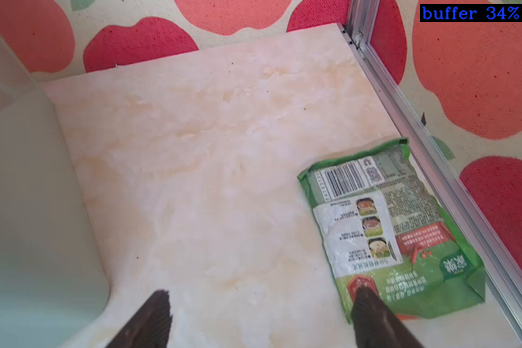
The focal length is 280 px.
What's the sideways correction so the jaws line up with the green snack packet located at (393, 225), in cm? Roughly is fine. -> 12 cm to the right
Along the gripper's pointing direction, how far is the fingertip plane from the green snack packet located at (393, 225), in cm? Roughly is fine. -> roughly 13 cm
